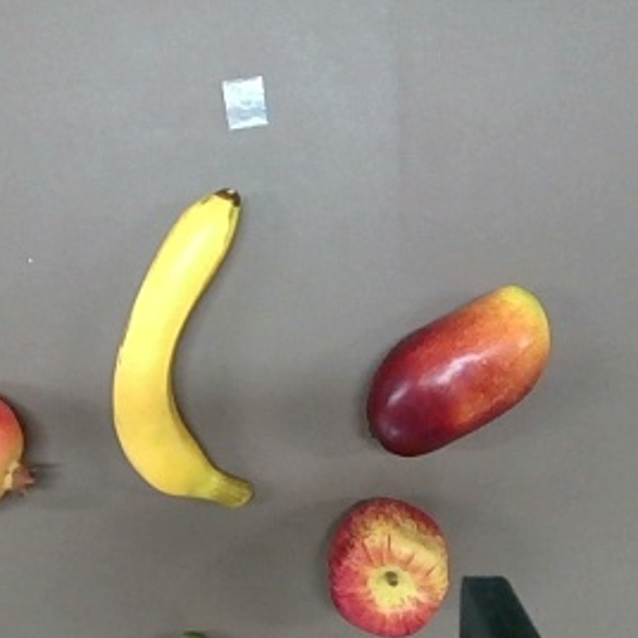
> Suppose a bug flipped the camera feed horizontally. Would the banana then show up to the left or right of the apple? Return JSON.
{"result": "right"}
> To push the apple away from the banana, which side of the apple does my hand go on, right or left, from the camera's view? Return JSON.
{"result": "left"}
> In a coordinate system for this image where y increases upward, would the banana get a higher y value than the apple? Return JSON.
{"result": "yes"}
